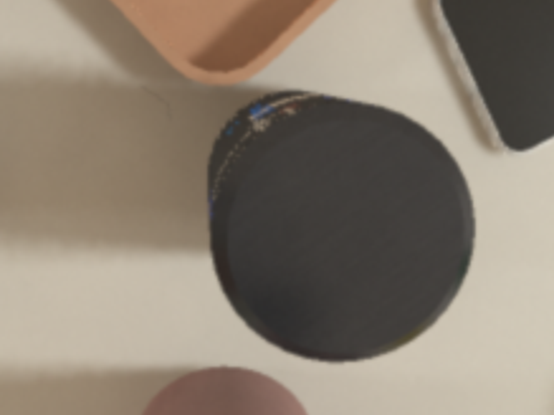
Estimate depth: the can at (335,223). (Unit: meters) 0.193 m
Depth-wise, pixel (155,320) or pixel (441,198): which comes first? pixel (441,198)
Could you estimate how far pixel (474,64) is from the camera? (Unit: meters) 0.305 m
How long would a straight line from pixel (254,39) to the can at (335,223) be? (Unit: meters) 0.129 m
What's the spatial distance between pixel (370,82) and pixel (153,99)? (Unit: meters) 0.084 m
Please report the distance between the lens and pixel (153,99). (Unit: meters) 0.304 m
